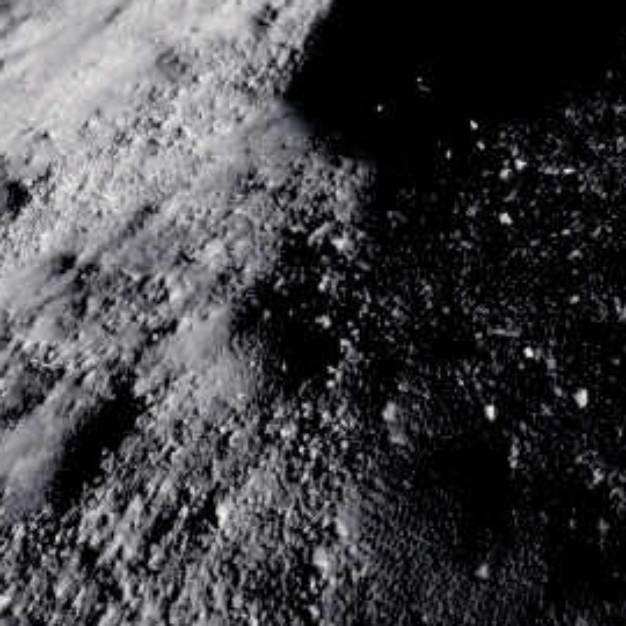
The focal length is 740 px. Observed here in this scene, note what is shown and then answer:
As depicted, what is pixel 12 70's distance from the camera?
29.2 feet

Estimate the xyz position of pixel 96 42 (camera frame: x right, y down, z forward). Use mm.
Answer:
(-2359, -3077, 8564)

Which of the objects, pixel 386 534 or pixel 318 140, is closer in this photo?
pixel 386 534

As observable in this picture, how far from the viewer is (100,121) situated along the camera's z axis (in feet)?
24.1

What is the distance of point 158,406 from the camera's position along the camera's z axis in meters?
3.84

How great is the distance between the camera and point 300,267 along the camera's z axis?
4317 mm

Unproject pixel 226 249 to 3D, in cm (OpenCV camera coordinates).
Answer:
(-51, -44, 490)

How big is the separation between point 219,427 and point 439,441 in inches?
44.9

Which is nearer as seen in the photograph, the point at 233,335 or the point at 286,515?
the point at 286,515

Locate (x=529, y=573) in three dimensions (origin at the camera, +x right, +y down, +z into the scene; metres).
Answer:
(0.63, 0.73, 2.15)

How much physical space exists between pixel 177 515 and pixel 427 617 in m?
1.25

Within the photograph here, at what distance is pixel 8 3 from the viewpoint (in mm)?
10692

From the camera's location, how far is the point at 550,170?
141 inches

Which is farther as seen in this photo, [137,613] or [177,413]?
[177,413]

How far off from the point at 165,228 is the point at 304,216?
1247 millimetres

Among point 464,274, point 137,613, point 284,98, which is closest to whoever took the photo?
point 137,613

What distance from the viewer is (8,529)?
361 centimetres

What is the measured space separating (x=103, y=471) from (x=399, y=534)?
1591 mm

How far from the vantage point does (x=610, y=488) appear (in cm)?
215

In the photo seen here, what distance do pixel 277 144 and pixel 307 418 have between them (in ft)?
10.9

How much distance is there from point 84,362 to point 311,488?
2.01 m

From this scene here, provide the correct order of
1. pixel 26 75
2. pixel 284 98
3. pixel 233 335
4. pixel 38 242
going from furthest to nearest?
pixel 26 75 > pixel 284 98 > pixel 38 242 > pixel 233 335

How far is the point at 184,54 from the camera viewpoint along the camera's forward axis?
26.1ft
